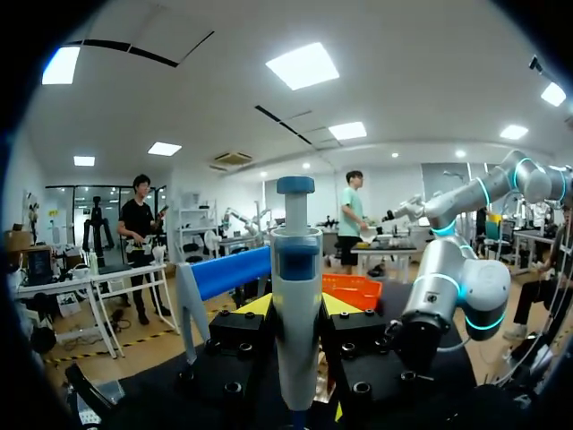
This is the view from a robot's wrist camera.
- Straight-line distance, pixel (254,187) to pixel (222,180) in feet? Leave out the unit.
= 4.4
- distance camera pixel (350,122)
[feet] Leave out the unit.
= 9.0
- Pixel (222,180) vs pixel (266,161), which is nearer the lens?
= pixel (266,161)
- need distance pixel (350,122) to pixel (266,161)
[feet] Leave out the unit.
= 8.1
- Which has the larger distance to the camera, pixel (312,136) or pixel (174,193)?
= pixel (174,193)
